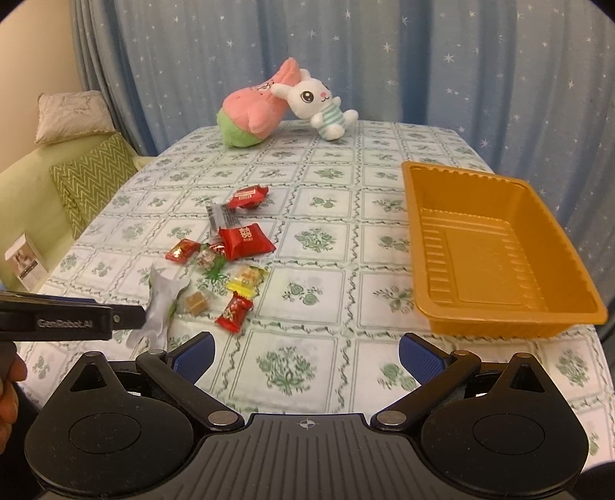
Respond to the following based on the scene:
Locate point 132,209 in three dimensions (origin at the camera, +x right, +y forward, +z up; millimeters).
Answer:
(-328, 466, 109)

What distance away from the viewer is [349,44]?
674 millimetres

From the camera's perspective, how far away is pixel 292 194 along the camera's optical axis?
44.6 cm

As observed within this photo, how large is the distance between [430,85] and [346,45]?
281mm

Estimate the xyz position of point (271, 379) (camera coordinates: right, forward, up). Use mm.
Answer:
(-31, 234, -97)

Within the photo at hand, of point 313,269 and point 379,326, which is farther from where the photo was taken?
point 313,269

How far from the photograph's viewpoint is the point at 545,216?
279 mm

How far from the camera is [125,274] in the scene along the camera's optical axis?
1.121 ft

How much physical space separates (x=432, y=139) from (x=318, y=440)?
732 mm

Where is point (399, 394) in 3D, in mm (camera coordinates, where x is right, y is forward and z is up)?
(77, 214, -107)

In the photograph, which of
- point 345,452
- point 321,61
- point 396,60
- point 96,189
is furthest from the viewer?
point 96,189

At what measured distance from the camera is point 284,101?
0.572 metres

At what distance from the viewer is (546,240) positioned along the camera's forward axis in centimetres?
27.1

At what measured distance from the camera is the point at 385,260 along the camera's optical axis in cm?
32.9

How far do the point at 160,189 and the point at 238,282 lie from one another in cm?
33.4

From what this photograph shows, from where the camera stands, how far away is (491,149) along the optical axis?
0.729 meters

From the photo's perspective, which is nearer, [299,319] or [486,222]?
[299,319]

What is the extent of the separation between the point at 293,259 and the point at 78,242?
0.411m

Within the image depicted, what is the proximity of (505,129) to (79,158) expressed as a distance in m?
1.656

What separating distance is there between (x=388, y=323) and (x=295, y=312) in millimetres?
92

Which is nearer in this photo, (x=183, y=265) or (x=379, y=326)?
(x=379, y=326)

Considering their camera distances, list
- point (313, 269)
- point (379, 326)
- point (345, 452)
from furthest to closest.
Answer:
point (313, 269) > point (379, 326) > point (345, 452)

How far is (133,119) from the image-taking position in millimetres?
1132
